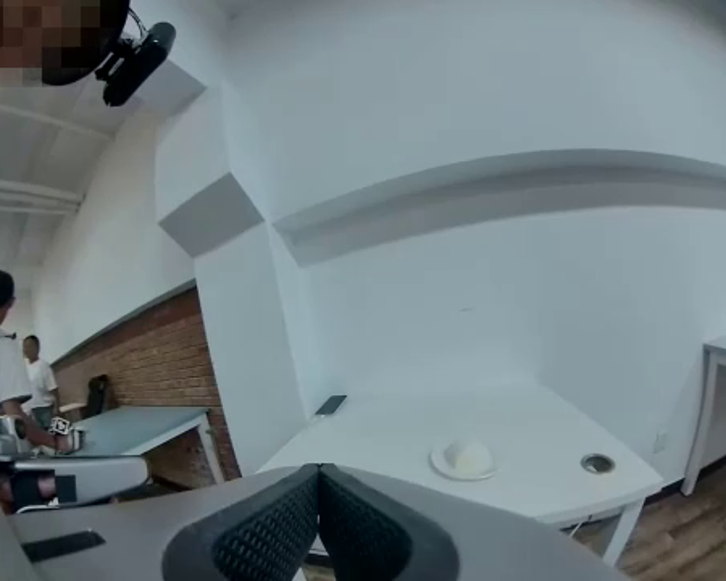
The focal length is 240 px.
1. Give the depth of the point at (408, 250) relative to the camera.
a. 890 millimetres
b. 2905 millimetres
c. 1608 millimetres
a. 890 millimetres
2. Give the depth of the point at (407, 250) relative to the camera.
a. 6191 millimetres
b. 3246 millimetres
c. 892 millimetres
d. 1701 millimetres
c. 892 millimetres
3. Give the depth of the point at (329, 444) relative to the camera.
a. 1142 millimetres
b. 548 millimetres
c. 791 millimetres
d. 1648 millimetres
b. 548 millimetres
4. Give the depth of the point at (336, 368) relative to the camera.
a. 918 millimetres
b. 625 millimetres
a. 918 millimetres
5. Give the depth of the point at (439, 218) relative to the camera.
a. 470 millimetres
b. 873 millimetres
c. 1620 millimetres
b. 873 millimetres
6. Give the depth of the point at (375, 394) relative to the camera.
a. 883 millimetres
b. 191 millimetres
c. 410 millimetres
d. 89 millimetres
a. 883 millimetres
